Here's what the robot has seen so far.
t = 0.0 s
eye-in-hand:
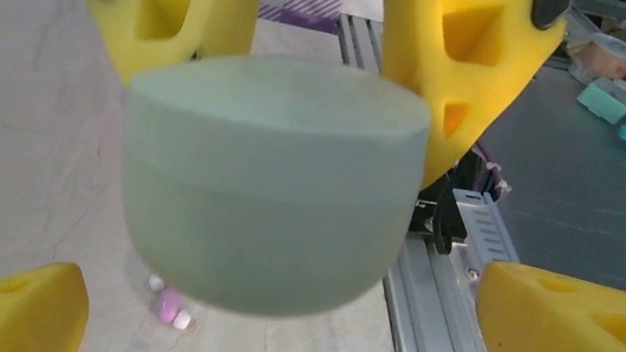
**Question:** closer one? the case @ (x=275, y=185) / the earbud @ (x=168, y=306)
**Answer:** The case is nearer the lens.

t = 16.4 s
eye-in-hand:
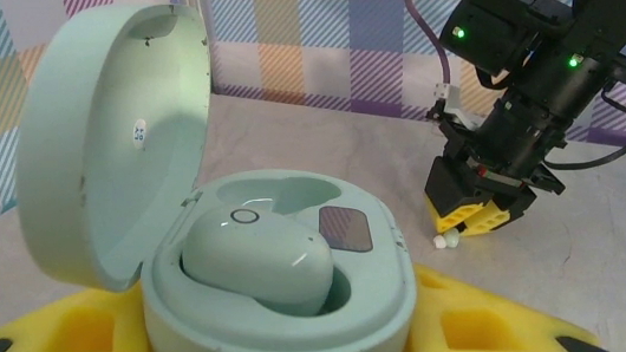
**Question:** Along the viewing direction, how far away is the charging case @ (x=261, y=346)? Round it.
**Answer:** Roughly 6 cm.

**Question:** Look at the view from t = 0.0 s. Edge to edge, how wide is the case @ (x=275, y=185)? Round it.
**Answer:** 3 cm, roughly.

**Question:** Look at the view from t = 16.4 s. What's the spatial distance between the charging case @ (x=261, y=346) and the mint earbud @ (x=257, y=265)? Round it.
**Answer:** ~1 cm

